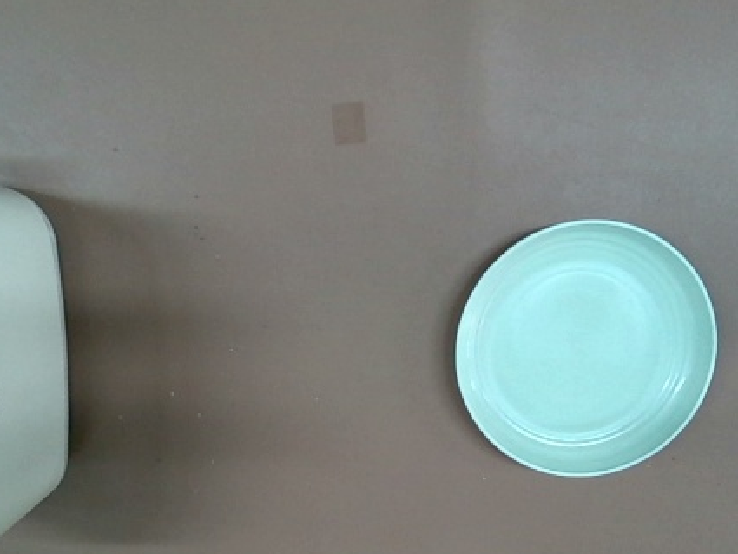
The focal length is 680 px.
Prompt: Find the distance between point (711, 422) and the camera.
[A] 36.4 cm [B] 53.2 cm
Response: [B]

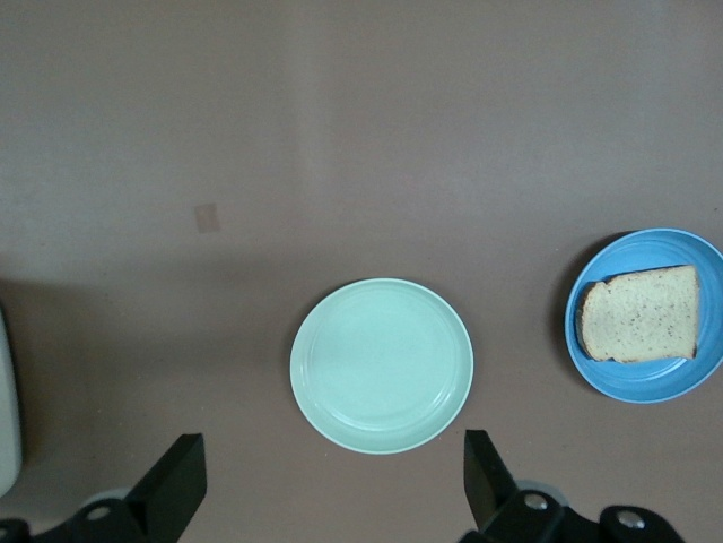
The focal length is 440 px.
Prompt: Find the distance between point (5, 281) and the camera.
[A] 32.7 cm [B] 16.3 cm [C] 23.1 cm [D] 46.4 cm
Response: [D]

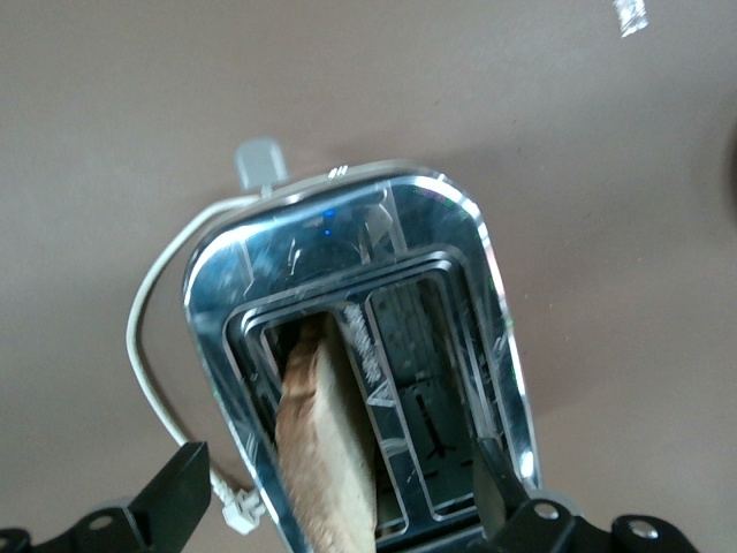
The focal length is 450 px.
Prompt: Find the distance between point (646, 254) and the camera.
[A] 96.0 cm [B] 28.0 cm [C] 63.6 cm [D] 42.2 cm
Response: [D]

